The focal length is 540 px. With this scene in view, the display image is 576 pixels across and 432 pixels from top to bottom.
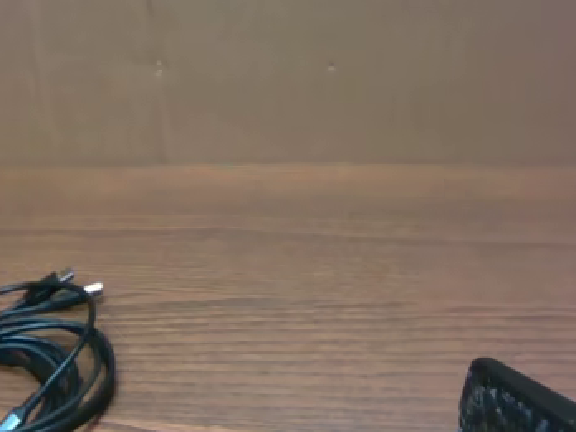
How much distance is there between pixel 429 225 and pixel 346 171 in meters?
0.132

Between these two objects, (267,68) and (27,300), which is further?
(267,68)

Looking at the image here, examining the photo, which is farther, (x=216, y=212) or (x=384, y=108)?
(x=384, y=108)

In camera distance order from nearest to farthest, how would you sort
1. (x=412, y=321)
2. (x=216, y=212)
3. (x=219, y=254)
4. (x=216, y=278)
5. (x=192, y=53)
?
(x=412, y=321), (x=216, y=278), (x=219, y=254), (x=216, y=212), (x=192, y=53)

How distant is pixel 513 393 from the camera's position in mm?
88

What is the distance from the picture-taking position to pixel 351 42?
57.1 cm

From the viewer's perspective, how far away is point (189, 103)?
605 millimetres

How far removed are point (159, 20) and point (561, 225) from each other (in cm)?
43.7

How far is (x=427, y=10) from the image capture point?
55.7 centimetres

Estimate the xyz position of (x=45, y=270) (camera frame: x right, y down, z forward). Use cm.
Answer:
(-20.9, 4.8, 44.0)

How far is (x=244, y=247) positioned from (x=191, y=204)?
0.327 ft

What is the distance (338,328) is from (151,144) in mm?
354

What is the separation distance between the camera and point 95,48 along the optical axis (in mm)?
575

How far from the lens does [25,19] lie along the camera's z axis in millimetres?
559

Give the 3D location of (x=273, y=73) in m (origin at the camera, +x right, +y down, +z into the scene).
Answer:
(-0.017, -0.156, 0.588)

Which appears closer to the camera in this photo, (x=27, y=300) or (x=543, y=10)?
(x=27, y=300)

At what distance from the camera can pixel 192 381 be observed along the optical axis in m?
0.338

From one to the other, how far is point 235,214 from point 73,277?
0.167 metres

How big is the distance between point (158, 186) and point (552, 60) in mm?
425

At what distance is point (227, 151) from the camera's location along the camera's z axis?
2.067ft

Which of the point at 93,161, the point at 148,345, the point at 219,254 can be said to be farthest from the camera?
the point at 93,161

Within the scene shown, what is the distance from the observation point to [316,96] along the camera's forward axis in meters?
0.599

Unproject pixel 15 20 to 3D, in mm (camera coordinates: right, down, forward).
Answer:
(-309, -222, 560)
